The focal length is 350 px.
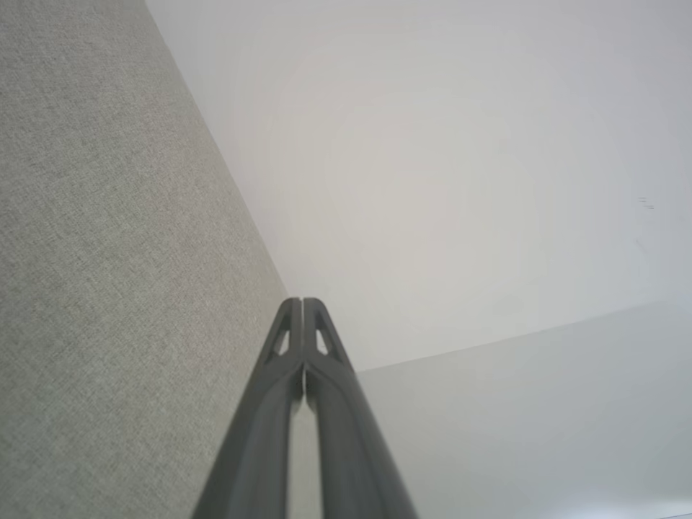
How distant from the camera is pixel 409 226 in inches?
25.73

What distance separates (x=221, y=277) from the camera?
0.316 metres

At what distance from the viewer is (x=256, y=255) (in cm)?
42.1

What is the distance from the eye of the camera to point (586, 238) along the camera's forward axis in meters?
0.649

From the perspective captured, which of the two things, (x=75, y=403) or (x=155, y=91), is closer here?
(x=75, y=403)

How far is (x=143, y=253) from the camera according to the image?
0.226m

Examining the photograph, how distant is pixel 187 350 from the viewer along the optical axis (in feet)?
0.790

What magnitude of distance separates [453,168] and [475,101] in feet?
0.341

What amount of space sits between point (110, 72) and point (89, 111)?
0.201 ft

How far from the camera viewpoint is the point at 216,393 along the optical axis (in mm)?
258

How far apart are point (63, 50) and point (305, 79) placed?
1.254 ft

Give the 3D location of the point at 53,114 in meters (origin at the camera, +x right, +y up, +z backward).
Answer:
(-0.173, 0.086, -0.186)

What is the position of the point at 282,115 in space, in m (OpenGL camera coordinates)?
(-0.104, 0.237, -0.568)

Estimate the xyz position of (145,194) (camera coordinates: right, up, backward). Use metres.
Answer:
(-0.148, 0.048, -0.246)

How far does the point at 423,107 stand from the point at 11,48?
19.85 inches

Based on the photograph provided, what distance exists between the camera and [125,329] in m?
0.195

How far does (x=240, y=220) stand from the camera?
0.407 m

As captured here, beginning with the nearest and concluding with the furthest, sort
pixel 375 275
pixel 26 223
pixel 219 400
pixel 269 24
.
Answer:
pixel 26 223
pixel 219 400
pixel 269 24
pixel 375 275

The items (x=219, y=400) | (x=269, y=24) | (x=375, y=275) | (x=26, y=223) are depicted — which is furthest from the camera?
(x=375, y=275)

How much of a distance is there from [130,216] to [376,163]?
1.457 ft

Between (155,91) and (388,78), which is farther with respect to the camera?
(388,78)

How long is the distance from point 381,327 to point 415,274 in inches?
5.79

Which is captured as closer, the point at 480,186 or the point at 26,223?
the point at 26,223
